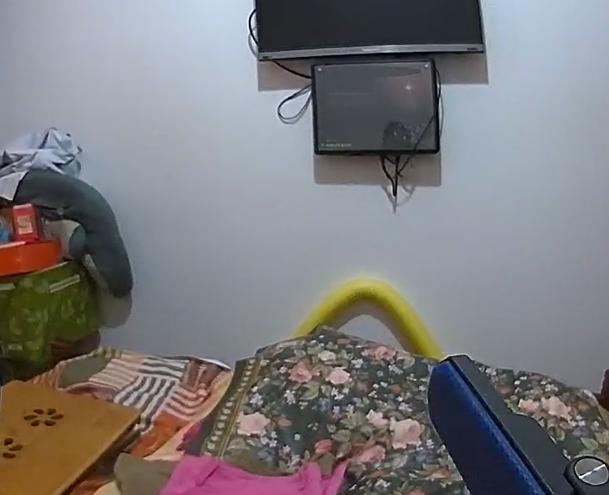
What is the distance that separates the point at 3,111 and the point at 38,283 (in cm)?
88.9

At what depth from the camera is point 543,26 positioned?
4.769 feet

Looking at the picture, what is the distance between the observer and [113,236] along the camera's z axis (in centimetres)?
171.8

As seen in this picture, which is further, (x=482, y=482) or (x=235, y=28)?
(x=235, y=28)

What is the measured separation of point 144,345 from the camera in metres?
1.90

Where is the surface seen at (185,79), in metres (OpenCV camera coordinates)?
(-0.407, -0.589, 1.704)

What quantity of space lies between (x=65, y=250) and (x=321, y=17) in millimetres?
1162

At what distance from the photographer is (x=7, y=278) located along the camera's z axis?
56.64 inches

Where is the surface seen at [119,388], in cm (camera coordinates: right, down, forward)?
(-40.7, 32.3, 108.0)

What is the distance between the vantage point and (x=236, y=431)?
808 mm

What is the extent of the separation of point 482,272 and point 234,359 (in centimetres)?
92.4

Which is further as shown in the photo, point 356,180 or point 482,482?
point 356,180

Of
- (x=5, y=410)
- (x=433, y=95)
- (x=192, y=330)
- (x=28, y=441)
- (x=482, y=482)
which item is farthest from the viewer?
(x=192, y=330)

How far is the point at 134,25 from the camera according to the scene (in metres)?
1.70

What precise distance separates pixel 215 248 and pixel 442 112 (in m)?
0.89

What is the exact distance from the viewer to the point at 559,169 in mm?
1533

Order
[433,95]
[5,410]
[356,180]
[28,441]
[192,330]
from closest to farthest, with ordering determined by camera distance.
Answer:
[28,441]
[5,410]
[433,95]
[356,180]
[192,330]

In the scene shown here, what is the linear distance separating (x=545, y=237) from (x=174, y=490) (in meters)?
1.40

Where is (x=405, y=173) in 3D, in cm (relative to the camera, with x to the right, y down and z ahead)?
(32.8, -23.1, 162.7)

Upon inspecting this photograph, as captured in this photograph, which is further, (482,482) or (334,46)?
(334,46)

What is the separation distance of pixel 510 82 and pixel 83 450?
154.1 cm

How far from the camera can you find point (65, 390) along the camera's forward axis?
1.07 metres

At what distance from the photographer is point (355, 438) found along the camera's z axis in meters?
0.78
